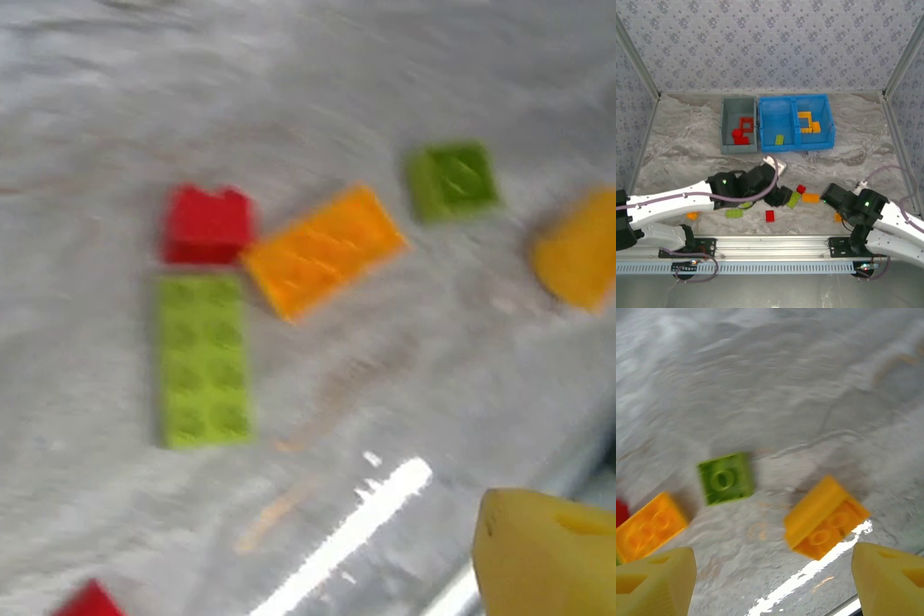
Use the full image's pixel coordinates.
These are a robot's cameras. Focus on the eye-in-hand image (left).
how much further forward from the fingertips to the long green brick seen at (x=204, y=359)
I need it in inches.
~6.0 in

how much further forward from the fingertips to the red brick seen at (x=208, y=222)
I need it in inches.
~6.9 in

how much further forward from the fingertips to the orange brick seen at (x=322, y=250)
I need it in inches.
~7.4 in

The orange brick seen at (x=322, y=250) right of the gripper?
yes

